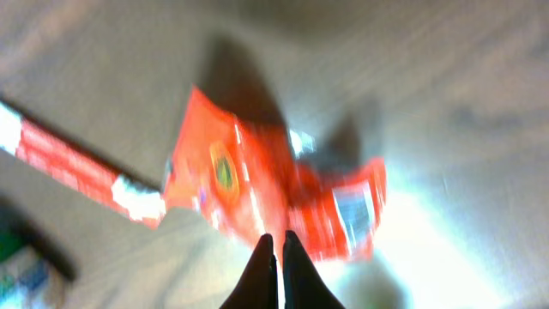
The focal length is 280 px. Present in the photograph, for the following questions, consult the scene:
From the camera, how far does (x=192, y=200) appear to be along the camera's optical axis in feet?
0.73

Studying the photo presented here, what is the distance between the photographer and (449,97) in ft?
0.57

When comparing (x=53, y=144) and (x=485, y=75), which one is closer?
(x=485, y=75)

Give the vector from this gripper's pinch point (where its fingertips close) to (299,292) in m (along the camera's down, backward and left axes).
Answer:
(-0.005, 0.035, -0.006)

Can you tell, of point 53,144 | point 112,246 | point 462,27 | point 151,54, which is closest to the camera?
point 462,27

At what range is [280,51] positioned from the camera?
176mm

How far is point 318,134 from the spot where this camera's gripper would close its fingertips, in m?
0.11

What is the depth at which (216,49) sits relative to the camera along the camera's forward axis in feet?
0.59

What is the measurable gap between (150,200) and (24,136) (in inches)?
4.19

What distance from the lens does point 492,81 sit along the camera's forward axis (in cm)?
16.8

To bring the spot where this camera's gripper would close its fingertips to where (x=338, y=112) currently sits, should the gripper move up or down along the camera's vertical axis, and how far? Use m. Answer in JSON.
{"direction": "up", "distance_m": 0.062}

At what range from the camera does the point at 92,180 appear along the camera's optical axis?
213 millimetres

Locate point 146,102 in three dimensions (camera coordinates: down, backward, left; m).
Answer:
(-0.036, -0.199, 0.090)

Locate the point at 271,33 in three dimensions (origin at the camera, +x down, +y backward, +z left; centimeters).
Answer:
(-7.5, -17.3, 0.0)

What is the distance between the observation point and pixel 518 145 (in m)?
0.18

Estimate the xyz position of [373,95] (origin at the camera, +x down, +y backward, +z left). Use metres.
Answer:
(-0.037, -0.180, -0.066)

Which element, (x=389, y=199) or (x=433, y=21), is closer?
(x=433, y=21)

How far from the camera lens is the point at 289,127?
193 millimetres

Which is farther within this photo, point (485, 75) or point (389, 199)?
point (389, 199)

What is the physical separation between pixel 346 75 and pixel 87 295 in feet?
1.06

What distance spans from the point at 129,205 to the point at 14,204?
0.411 feet

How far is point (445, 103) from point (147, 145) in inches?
8.24

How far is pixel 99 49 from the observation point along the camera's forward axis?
18.9cm

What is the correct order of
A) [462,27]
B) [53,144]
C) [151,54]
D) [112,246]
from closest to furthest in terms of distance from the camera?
[462,27] < [151,54] < [53,144] < [112,246]

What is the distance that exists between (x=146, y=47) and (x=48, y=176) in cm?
14.5

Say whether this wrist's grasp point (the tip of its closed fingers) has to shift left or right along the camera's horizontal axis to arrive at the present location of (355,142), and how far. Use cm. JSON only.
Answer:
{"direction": "right", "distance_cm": 5.8}

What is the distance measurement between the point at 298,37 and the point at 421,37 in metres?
0.07
